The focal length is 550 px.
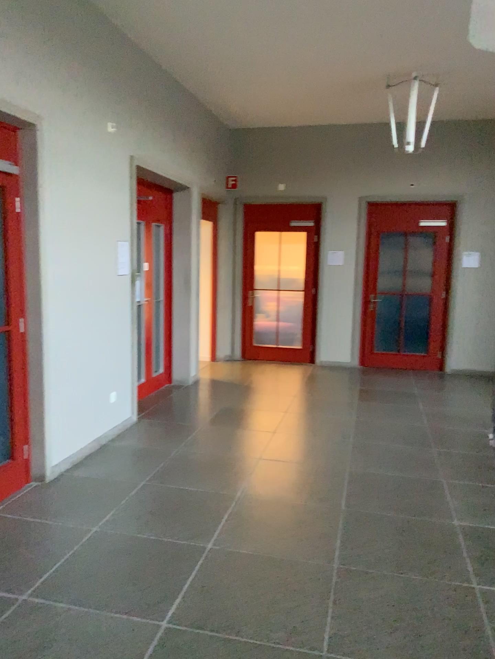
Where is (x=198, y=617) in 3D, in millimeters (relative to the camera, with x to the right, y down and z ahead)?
(-212, 1307, 2420)

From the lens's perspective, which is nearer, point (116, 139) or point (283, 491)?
point (283, 491)

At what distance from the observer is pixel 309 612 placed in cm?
248

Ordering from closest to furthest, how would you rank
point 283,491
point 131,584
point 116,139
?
1. point 131,584
2. point 283,491
3. point 116,139

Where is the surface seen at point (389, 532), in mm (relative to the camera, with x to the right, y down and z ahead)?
(838, 1238, 3215)

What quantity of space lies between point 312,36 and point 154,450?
12.1 feet

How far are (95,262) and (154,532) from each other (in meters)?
2.30

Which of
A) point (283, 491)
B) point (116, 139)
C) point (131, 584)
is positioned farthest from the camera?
point (116, 139)

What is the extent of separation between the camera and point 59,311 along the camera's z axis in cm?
398

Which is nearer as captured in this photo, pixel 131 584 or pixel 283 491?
pixel 131 584

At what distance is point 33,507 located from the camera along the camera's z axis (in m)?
3.39

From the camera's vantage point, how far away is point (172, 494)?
3.64 meters

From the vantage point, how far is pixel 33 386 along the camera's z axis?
3.70 metres

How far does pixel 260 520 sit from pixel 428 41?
159 inches

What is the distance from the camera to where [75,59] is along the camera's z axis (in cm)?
400

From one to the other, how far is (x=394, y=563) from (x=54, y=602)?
1.70 meters

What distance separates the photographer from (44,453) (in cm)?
380

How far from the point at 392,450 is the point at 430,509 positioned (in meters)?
1.04

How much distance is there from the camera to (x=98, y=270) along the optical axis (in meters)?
4.56

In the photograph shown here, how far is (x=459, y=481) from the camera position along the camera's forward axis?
397cm

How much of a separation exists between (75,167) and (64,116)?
14.4 inches

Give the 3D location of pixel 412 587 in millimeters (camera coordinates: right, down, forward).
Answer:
(816, 1302, 2691)
